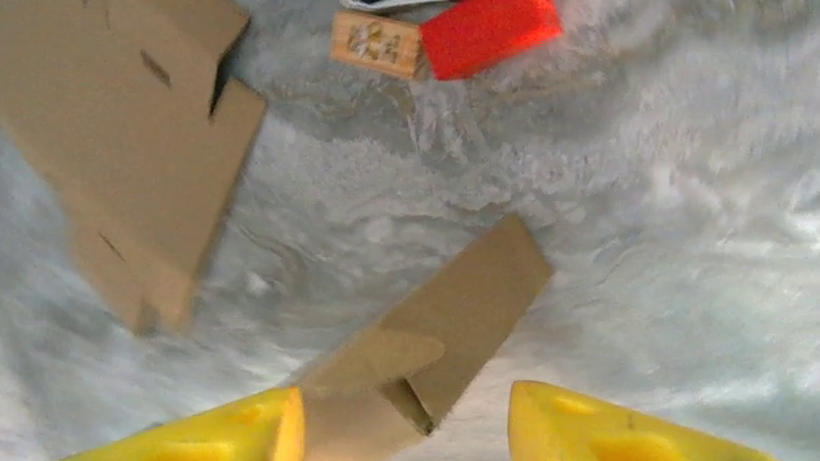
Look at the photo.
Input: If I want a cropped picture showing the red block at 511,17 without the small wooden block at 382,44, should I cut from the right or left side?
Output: Left.
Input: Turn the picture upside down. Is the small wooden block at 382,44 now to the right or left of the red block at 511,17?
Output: Right.
